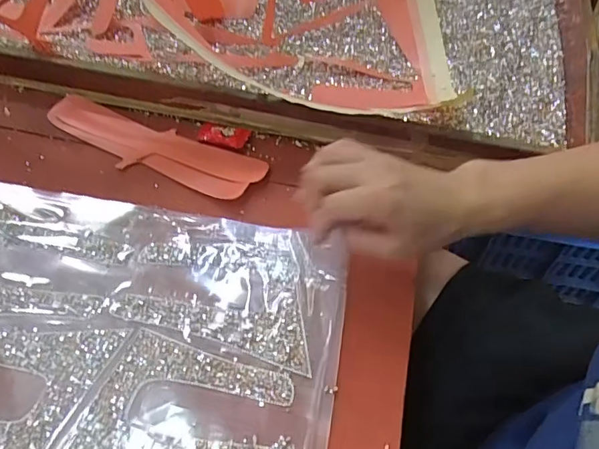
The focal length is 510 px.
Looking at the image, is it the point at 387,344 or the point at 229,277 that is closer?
the point at 387,344

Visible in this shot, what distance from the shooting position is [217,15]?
0.608 meters

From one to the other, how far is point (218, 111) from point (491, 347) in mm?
341

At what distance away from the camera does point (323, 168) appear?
0.365 metres

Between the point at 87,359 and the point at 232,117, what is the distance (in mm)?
262

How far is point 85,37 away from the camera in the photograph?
59.4cm

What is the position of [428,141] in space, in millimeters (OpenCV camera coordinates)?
(120, -77, 468)

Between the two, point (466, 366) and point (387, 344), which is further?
point (466, 366)

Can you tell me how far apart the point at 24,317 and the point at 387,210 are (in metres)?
0.286

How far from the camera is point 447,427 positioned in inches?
17.22

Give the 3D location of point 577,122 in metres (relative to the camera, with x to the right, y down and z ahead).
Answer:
(0.262, -0.096, 0.476)

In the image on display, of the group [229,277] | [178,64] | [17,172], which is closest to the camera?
[229,277]

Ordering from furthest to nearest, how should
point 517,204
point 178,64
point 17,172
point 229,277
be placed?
1. point 178,64
2. point 17,172
3. point 229,277
4. point 517,204

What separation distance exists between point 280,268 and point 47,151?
266 millimetres

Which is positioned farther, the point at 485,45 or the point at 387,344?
the point at 485,45

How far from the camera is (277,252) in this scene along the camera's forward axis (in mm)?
427

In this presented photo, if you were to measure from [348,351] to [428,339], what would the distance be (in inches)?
4.60

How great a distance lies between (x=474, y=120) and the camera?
0.505 m

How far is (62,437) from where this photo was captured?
338 mm

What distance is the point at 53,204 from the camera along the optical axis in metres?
0.447

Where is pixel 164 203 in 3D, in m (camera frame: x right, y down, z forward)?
(-0.122, -0.019, 0.460)

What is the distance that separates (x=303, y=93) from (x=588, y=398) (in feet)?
1.298

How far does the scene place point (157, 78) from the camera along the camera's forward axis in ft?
1.627
